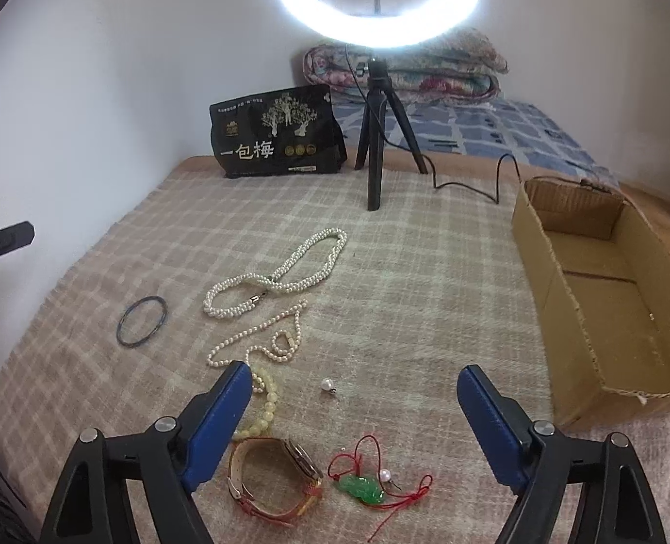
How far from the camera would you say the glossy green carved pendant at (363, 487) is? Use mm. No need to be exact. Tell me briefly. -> About 144 millimeters from the camera.
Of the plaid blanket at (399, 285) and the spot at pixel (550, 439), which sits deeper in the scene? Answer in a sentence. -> The plaid blanket at (399, 285) is deeper.
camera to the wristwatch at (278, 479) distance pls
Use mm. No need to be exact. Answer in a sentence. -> It's about 154 millimeters away.
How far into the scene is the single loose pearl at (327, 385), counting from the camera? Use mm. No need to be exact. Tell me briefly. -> Approximately 197 millimeters.
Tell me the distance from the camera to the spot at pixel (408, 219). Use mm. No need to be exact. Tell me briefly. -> 340 millimeters from the camera.
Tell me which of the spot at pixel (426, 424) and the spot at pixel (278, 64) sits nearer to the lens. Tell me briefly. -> Should be the spot at pixel (426, 424).
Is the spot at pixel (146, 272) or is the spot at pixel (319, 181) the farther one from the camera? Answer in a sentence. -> The spot at pixel (319, 181) is the farther one.
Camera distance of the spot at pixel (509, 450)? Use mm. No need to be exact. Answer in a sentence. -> The spot at pixel (509, 450) sits about 60 millimeters away.
